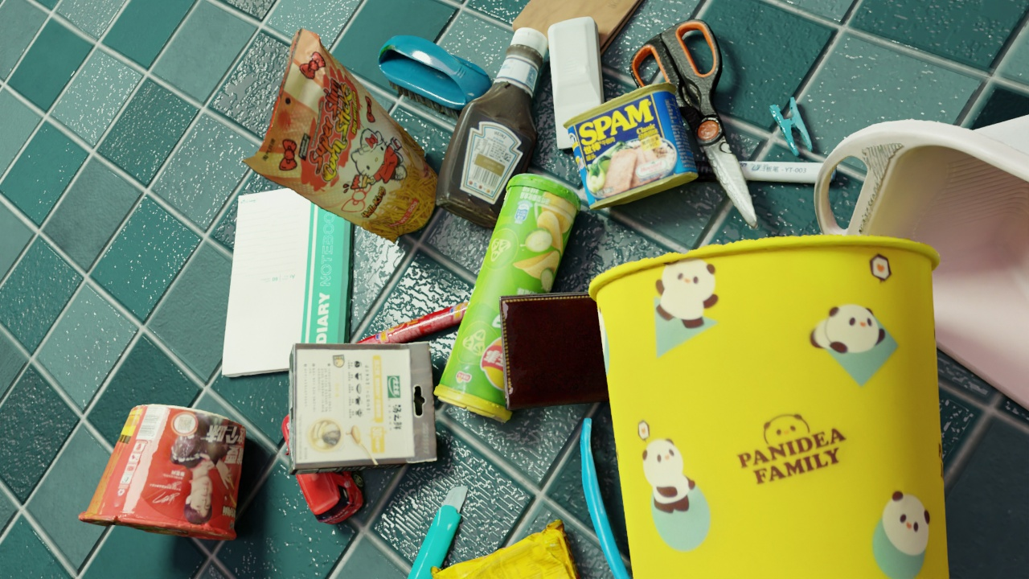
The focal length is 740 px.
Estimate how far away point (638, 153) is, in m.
0.627
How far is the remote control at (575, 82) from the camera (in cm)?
71.5
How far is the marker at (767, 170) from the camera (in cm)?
64.6
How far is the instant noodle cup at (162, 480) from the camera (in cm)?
70.7
